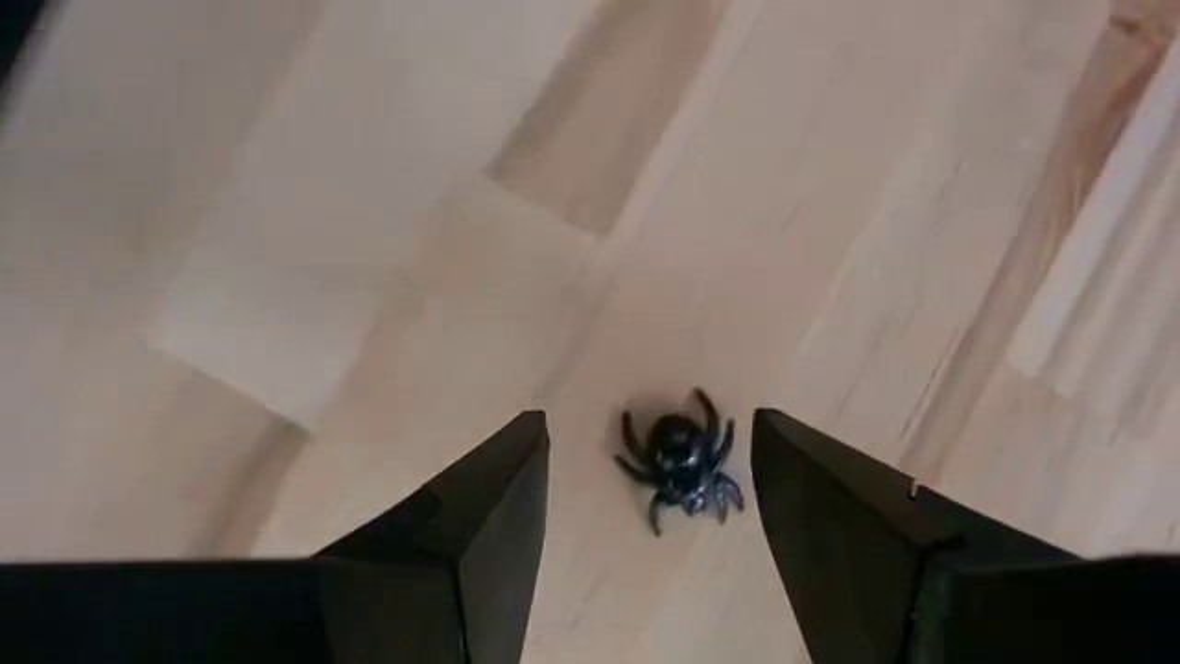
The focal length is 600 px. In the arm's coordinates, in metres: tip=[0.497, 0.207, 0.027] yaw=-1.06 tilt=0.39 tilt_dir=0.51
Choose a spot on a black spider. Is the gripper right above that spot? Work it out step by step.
Black spider: at (677, 454)
Going straight down, the gripper lands at: (647, 416)
Offset right in the image ≈ 0.007 m
Offset up in the image ≈ -0.008 m
Image right, in the arm's axes = (cos(yaw), sin(yaw)) = (cos(-1.06), sin(-1.06)) = (0.489, -0.872)
Image up, in the arm's axes = (-sin(yaw), cos(yaw)) = (0.872, 0.489)
Move = offset right · image right + offset up · image up = 0.007 · (0.489, -0.872) + (-0.008) · (0.872, 0.489) = (-0.004, -0.010) m
Target = tip + move = (0.497, 0.207) + (-0.004, -0.010) = (0.493, 0.197) m
Length of the move = √((-0.004)² + (-0.010)²) = 0.011 m
Lined up (within 0.02 m)? 0.011 < 0.02, so yes
